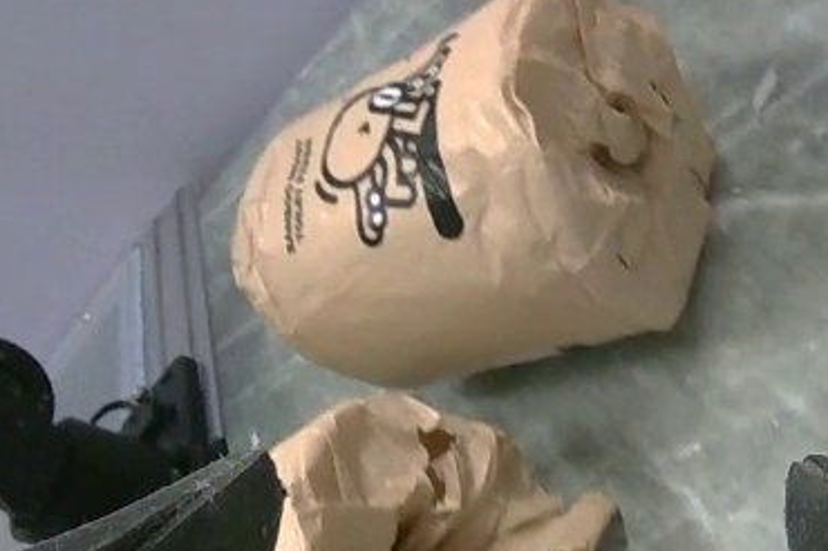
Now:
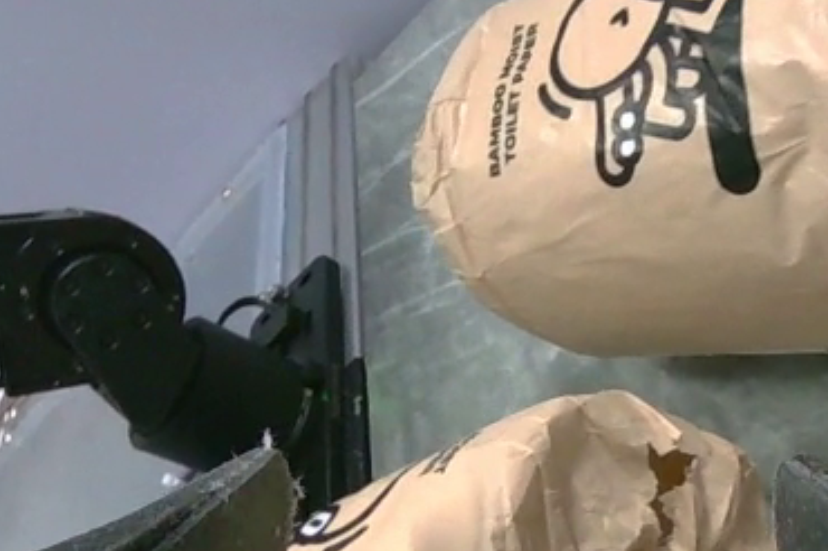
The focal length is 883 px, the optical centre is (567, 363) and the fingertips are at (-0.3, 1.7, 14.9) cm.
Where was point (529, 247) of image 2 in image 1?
[323, 302]
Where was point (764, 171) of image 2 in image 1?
[466, 222]
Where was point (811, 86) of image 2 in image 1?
[482, 161]
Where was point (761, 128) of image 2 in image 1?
[458, 193]
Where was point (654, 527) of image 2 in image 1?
[427, 485]
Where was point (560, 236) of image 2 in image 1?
[343, 289]
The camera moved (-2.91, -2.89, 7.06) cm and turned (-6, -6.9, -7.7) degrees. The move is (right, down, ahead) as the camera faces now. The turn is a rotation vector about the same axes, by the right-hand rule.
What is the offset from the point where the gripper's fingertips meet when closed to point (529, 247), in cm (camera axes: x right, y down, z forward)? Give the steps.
Match in image 1: (323, 302)
Lens distortion: small
With the camera's turn undone = (323, 302) rotated by (6, 6.9, 7.7) degrees = (448, 186)
Disparity in x = 448 - 529 = -81 px
Pixels from centre = 448 - 567 = -119 px
Depth = (focal length * move right - pixels from centre * move ahead) / disparity = (883 * (-2.91) - (-119) * 7.06) / (-81) = (-2569.53 - (-840.14)) / (-81) = -1729.39 / (-81) = 21.4 cm
Right of the camera = (x - centre x) * depth / focal length = (529 - 567) * 21.4 / 883 = -0.9 cm
Down from the camera = (y - centre y) * depth / focal length = (247 - 363) * 21.4 / 883 = -2.8 cm
From the fingertips = (right, down, depth) - fingertips = (-0.9, -2.8, 21.4) - (-0.3, 1.7, 14.9) = (-0.6, -4.5, 6.5) cm
Would the fingertips close on that exact spot? no
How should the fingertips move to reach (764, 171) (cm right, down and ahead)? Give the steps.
Match in image 1: (466, 222)
Lens distortion: small
With the camera's turn undone = (466, 222) rotated by (6, 6.9, 7.7) degrees = (598, 121)
Disparity in x = 598 - 764 = -166 px
Pixels from centre = 598 - 567 = 31 px
Depth = (focal length * move right - pixels from centre * move ahead) / disparity = (883 * (-2.91) - 31 * 7.06) / (-166) = (-2569.53 - 218.86) / (-166) = -2788.39 / (-166) = 16.8 cm
Right of the camera = (x - centre x) * depth / focal length = (764 - 567) * 16.8 / 883 = 3.7 cm
Down from the camera = (y - centre y) * depth / focal length = (171 - 363) * 16.8 / 883 = -3.7 cm
From the fingertips = (right, down, depth) - fingertips = (3.7, -3.7, 16.8) - (-0.3, 1.7, 14.9) = (4.0, -5.4, 1.9) cm
Would the fingertips close on that exact spot? no
